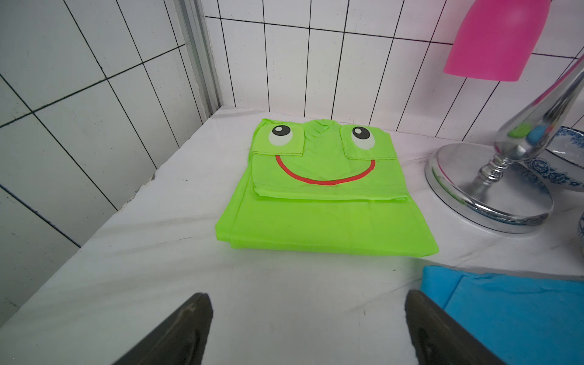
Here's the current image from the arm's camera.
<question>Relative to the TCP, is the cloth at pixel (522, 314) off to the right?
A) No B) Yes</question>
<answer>B</answer>
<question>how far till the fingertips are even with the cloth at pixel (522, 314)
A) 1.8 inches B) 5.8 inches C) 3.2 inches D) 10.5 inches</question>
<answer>A</answer>
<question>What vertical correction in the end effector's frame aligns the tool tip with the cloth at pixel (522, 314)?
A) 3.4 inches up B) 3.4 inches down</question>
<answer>B</answer>
